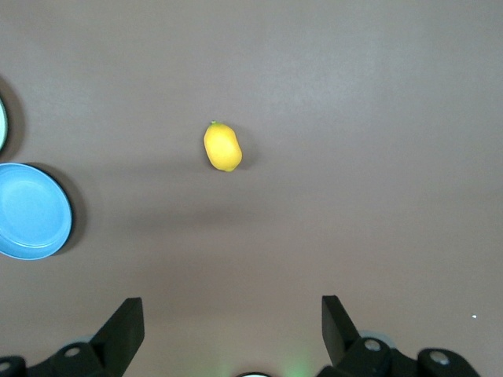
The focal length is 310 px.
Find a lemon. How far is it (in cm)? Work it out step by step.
Pixel: (224, 152)
Edges: (213, 121), (230, 171)
Size in pixels = √((230 - 213)² + (171 - 121)²) = 53 px
True size ≈ 9.2 cm
Distance from the camera = focal length × true size / size in pixels = 310 × 9.2 / 53 = 53.8 cm
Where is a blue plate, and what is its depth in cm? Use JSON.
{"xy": [35, 211], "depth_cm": 59.9}
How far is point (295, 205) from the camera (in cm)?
59.3
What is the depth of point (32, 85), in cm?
55.8
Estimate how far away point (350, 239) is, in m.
0.605
